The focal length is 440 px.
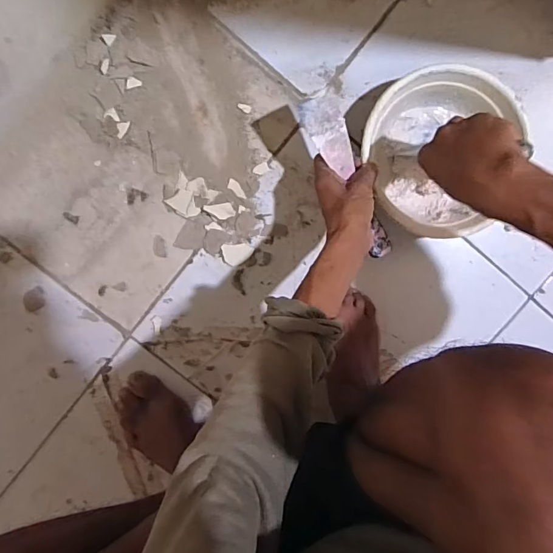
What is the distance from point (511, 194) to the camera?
1.169 feet

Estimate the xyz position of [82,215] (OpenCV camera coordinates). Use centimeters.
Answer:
(-25.9, -8.2, 58.8)

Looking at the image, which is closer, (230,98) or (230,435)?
(230,435)

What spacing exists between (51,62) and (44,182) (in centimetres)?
14.8

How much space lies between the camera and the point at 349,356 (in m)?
0.566

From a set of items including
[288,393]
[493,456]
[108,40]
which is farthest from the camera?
[108,40]

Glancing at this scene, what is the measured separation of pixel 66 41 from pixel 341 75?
0.338m

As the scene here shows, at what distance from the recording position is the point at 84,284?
1.962 ft

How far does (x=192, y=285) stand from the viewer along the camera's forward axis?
0.604 metres

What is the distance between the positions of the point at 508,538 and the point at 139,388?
1.698 ft

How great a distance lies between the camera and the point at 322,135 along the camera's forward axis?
49.3cm

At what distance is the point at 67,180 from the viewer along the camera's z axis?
0.580m

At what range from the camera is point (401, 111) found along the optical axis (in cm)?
57.8

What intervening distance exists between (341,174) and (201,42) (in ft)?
0.833

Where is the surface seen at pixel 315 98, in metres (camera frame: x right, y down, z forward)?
(0.042, -0.195, 0.483)

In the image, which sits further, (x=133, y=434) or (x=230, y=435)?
(x=133, y=434)

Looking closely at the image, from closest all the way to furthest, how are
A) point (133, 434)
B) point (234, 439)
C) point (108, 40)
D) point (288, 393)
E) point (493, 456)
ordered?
point (493, 456) → point (234, 439) → point (288, 393) → point (108, 40) → point (133, 434)

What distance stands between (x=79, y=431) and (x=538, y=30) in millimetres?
830

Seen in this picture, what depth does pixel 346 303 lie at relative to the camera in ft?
1.915

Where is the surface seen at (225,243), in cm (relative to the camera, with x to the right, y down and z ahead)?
(-6.8, -4.4, 59.2)

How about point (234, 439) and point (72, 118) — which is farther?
point (72, 118)

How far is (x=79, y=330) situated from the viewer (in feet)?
1.998

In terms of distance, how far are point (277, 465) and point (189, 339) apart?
29.6cm
